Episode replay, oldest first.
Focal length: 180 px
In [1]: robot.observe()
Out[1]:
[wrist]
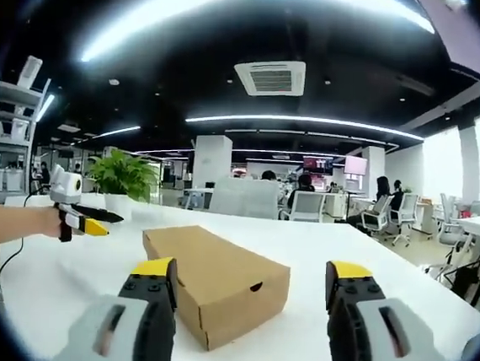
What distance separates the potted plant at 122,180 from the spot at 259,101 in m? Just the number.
3.2
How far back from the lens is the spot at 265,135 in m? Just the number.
5.1
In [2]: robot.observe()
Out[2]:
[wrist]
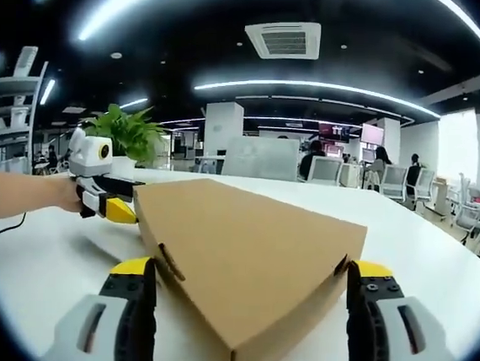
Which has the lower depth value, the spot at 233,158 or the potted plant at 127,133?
potted plant at 127,133
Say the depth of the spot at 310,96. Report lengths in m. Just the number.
4.2
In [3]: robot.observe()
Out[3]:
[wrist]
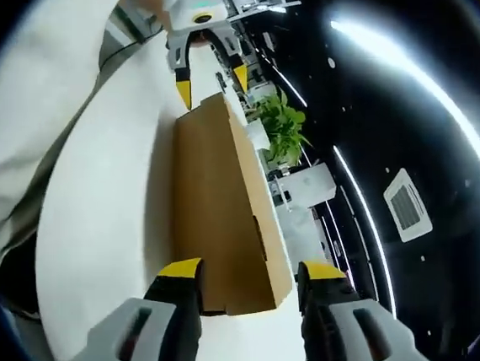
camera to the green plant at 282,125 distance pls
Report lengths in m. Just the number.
0.8
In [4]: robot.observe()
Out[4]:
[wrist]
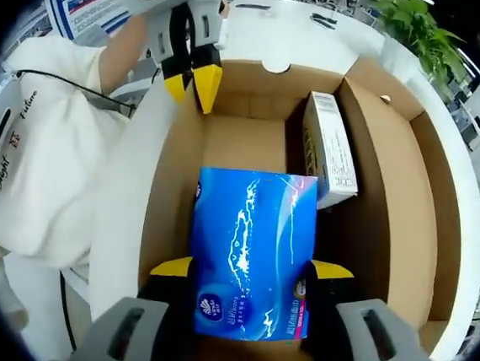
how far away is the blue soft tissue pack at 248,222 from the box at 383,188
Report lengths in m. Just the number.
0.1
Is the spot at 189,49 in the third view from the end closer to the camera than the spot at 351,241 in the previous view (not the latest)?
Yes
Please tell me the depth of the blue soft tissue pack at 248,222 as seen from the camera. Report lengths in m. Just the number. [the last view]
0.1
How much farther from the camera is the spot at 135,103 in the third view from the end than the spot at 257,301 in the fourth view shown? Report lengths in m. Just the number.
4.1
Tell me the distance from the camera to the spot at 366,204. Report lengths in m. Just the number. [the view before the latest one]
3.2
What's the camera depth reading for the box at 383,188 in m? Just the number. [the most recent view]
0.1
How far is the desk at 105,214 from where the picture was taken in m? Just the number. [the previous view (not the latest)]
0.1
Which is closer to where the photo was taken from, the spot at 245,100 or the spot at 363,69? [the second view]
spot at 363,69
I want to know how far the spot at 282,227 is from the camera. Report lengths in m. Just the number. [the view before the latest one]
1.2
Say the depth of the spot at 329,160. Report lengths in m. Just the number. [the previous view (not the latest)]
4.6
